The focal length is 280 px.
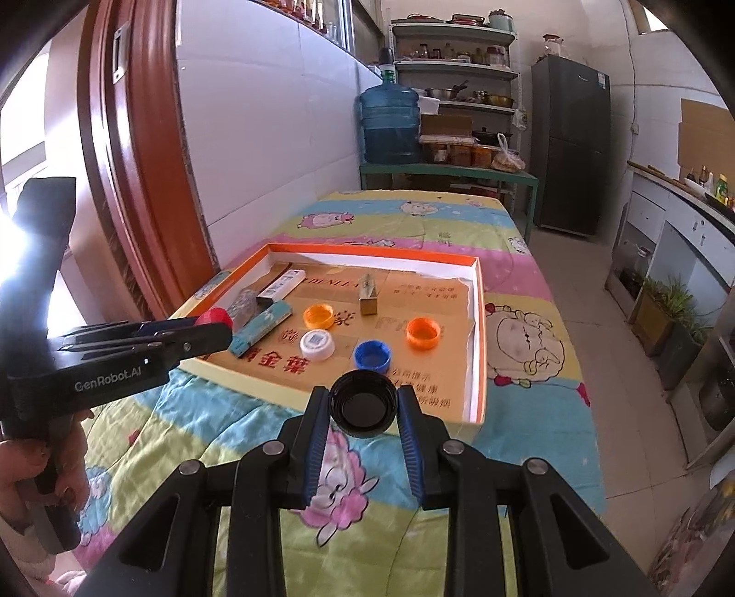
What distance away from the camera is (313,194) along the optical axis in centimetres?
73.8

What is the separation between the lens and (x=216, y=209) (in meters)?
0.398

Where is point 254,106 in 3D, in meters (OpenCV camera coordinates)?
(-0.223, -0.433, 0.413)

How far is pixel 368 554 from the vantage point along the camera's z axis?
12.5 centimetres

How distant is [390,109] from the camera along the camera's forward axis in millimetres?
986

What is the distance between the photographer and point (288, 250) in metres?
0.395

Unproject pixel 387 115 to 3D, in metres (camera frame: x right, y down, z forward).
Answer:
(0.099, -0.910, 1.008)

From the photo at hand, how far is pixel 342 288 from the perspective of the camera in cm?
34.0

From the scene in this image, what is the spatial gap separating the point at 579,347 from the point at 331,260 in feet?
3.515

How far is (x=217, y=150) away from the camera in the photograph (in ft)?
1.190

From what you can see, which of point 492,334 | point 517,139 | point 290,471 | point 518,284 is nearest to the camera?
point 290,471

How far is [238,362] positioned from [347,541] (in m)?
0.191

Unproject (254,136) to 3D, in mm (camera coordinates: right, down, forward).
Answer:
(-221, -369, 442)

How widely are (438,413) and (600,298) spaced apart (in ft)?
5.085

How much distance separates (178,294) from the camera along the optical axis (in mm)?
366

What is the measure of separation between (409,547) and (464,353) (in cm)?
17.0

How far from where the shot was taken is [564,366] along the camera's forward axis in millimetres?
220

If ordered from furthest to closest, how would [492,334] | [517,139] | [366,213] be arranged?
[517,139]
[366,213]
[492,334]

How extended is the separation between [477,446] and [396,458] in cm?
5.9

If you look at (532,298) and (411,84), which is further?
(411,84)

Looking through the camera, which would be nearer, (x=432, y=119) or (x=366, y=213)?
(x=366, y=213)

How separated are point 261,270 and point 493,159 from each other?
118.8 centimetres

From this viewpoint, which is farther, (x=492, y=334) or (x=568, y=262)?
(x=568, y=262)
